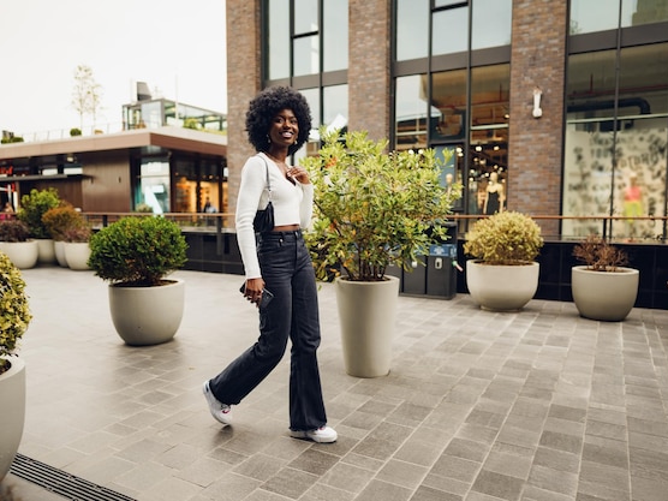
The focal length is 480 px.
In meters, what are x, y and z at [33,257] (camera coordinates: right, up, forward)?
(-7.96, -0.19, 12.93)

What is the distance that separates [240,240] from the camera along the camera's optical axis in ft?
9.35

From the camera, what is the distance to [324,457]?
2.90m

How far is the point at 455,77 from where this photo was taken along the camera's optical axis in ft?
40.6

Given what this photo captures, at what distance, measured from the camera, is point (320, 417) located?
312cm

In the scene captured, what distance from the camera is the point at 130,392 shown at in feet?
13.2

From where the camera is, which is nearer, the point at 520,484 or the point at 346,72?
the point at 520,484

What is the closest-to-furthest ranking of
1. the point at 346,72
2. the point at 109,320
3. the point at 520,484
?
the point at 520,484 → the point at 109,320 → the point at 346,72

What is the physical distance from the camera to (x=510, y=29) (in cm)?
1160

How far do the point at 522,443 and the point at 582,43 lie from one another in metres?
10.7

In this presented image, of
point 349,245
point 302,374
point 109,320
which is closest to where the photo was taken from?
point 302,374

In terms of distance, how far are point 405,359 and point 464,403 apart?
118 centimetres

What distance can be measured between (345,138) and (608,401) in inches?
120

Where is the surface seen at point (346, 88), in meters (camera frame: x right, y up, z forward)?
(0.37, 4.75, 14.05)

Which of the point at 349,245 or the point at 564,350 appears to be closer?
the point at 349,245

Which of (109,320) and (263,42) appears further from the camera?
(263,42)

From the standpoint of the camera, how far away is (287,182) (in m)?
3.00

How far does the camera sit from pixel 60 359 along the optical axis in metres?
4.98

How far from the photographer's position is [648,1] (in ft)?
33.7

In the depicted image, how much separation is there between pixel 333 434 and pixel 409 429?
56 cm

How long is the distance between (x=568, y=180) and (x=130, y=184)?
80.3 feet

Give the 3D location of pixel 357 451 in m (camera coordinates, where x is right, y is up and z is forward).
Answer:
(0.15, -1.25, 2.97)

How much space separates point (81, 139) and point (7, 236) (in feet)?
54.6
